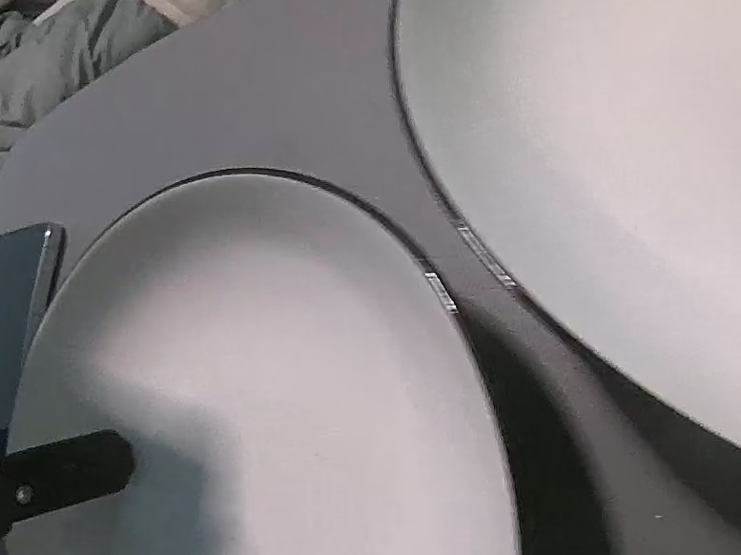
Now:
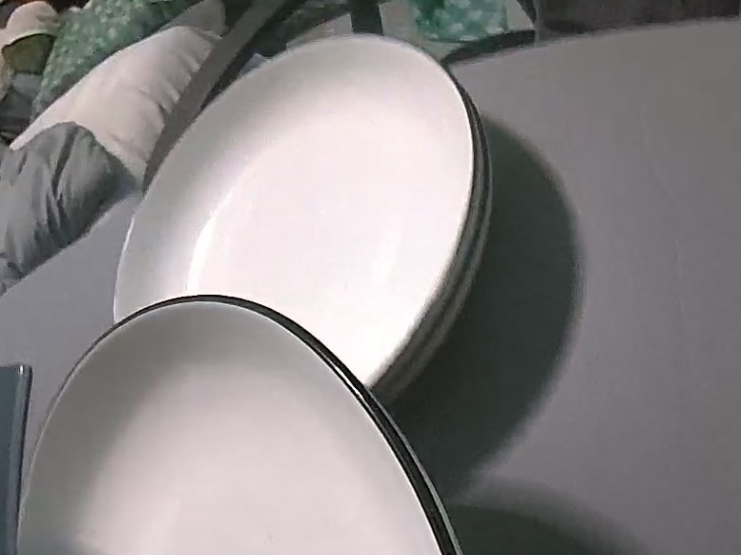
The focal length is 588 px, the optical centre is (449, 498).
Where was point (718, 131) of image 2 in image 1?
out of view
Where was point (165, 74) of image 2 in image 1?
out of view
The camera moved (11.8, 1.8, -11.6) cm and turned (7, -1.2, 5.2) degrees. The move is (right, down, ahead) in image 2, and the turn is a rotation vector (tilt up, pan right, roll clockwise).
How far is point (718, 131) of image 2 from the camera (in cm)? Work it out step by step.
Match in image 1: out of view, so can't triangulate
Depth ≈ 15.0 cm
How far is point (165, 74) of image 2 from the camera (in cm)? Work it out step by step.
Match in image 1: out of view, so can't triangulate
Depth ≈ 71.2 cm
